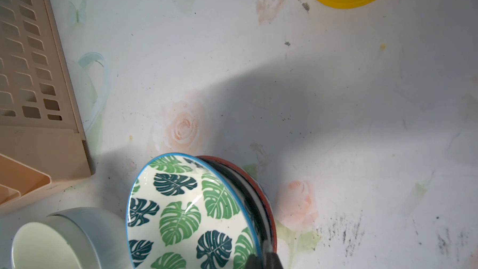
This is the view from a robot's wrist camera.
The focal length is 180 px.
Find the left/right offset of the round leaf-patterned ceramic bowl at 192,238 relative to the tips of the gripper. (Unit: meters)
0.061 m left
What is the depth gap between the gripper fingertips and the round leaf-patterned ceramic bowl at 192,238, along the approach direction only, in meters?
about 0.053 m
